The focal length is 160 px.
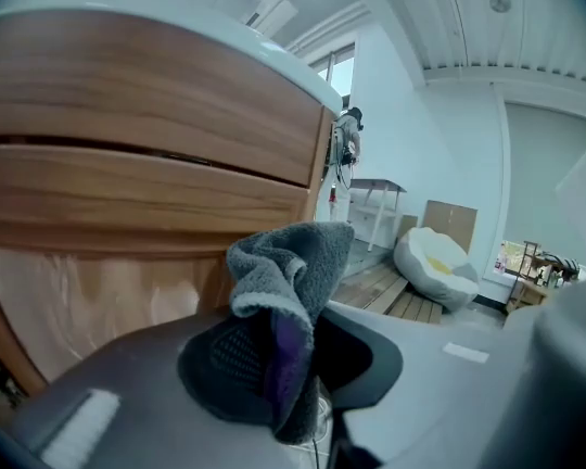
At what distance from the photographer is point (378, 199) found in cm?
204.0

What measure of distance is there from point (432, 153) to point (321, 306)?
2.628 meters

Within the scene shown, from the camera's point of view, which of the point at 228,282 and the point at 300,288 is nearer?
the point at 300,288

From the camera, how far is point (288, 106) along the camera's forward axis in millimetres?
95

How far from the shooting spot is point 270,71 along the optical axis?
0.254 feet

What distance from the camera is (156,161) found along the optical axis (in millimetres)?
58

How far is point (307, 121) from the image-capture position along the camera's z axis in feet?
0.356

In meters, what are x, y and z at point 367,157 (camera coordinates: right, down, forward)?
(1.189, -1.200, 2.322)

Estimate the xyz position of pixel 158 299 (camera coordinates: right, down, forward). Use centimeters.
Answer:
(-8.1, 4.1, 8.1)

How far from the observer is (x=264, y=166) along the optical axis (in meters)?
0.098

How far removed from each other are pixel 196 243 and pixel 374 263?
67.99 inches

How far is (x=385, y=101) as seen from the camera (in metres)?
1.955

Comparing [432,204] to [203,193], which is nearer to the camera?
[203,193]

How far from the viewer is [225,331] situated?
2.48 inches

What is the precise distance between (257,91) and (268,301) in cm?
11.8

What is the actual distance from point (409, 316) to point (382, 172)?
2023 mm

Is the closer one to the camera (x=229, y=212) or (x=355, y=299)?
(x=229, y=212)

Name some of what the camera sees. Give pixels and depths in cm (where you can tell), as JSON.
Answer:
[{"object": "grey cloth", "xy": [291, 271], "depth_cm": 8.6}, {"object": "sink cabinet", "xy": [105, 164]}]
